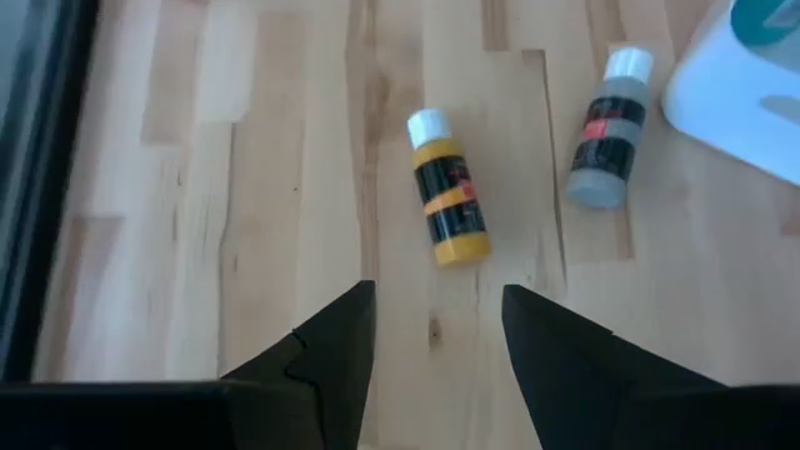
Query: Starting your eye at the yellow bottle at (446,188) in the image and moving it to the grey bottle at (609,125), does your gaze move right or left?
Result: right
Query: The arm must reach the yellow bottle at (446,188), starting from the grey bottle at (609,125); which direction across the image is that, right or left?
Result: left
